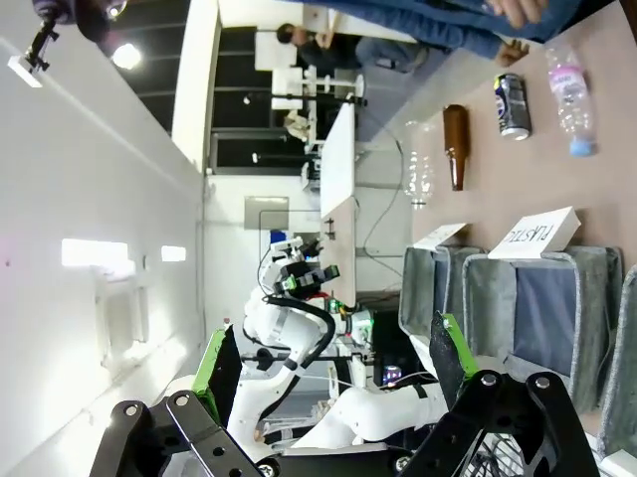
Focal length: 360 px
In the actual world, the spot at (x=453, y=292) is how far from the spot at (x=470, y=138)? Measure in m. Digits only. -> 0.3
Say the depth of the spot at (x=94, y=369). Measure in m. Digits only. -> 2.1
Camera distance of the spot at (x=336, y=174)? Measure in m. Digits only. -> 2.2
What's the straight distance from the spot at (x=336, y=174) over to the spot at (x=94, y=369)? Measure in m. Digits only. -> 2.1
Tell me the distance between the spot at (x=123, y=123) and the spot at (x=168, y=267). Measure in m. Digits only. -> 1.9
Is the spot at (x=203, y=121) out past 10 m from the camera? -> No.
Report the depth value at the spot at (x=168, y=267). Measure in m. Digits only. -> 4.0
